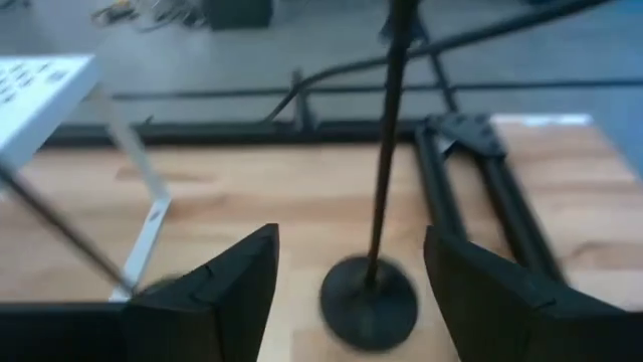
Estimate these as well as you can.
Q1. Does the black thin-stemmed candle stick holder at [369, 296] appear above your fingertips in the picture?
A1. No

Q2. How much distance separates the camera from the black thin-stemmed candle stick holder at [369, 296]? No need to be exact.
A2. Around 227 mm

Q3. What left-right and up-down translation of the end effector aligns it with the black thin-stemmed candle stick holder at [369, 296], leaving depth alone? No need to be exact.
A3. Right 22 mm; down 97 mm

